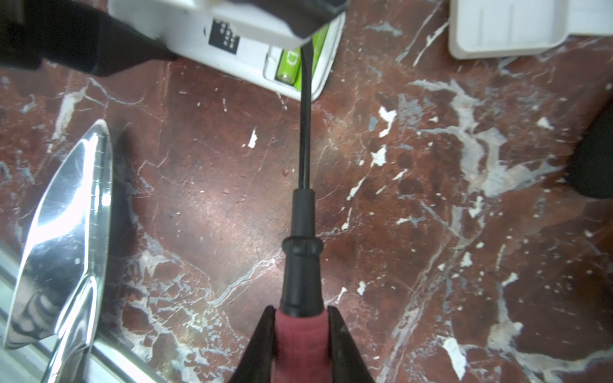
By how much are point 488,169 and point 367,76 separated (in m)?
0.092

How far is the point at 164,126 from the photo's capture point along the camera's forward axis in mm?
151

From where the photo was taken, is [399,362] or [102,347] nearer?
[399,362]

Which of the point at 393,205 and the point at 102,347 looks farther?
the point at 102,347

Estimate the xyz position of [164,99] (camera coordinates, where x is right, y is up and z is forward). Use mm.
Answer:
(-93, 61, 149)

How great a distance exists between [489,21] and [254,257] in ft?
0.639

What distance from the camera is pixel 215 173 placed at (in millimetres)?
150

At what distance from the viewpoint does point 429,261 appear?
0.140 m

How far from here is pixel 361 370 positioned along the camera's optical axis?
0.201 feet

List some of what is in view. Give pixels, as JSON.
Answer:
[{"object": "screwdriver", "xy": [304, 212]}]

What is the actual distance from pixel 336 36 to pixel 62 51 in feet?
0.398

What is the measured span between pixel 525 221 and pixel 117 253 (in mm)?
278

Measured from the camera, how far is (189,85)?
0.147m

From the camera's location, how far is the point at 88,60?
0.081 metres

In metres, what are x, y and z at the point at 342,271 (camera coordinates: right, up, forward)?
(0.029, -0.050, 0.146)

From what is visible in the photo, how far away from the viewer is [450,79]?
13.0cm

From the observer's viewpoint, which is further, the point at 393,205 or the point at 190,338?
the point at 190,338

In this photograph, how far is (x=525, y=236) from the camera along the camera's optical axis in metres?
0.133
